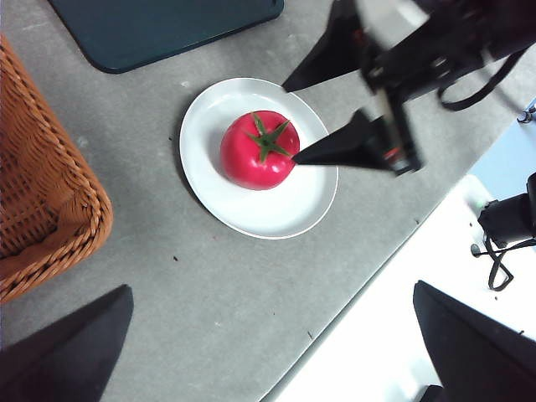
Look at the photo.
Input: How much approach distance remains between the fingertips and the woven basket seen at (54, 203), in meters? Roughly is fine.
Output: 0.18 m
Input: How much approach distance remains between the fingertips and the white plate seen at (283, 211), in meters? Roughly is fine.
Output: 0.28 m
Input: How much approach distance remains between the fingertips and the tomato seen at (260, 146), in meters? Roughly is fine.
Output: 0.25 m
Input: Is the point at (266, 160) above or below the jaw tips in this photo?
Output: above
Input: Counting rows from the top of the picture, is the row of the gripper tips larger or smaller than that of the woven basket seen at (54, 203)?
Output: larger
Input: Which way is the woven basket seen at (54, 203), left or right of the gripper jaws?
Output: left
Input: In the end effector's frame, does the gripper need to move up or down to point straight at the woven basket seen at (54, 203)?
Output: down
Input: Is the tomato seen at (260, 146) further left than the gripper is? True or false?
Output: true
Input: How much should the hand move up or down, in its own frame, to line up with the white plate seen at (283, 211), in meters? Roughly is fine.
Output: 0.09 m down
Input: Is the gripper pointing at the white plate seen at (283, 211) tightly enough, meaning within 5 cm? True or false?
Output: false
